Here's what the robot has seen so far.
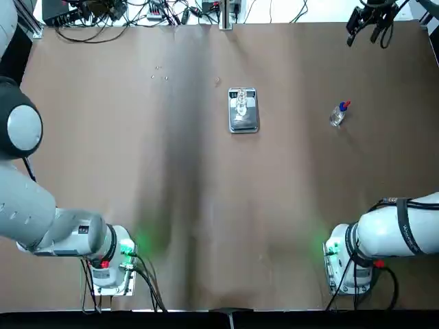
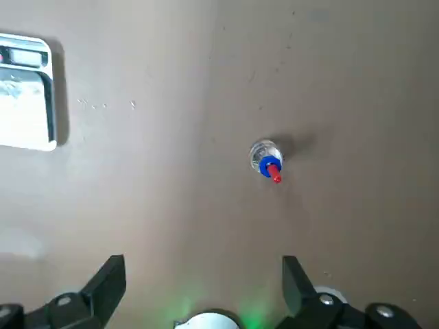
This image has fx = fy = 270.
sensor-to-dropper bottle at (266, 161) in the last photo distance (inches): 17
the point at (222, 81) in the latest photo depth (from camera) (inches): 20
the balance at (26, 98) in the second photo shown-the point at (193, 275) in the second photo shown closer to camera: balance at (26, 98) in the second photo shown
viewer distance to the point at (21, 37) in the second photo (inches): 19
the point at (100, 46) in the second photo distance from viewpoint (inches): 19
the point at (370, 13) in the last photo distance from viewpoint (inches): 18
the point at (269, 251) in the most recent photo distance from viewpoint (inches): 24
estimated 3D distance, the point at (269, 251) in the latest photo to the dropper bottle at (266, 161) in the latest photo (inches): 11
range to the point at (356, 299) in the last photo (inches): 25
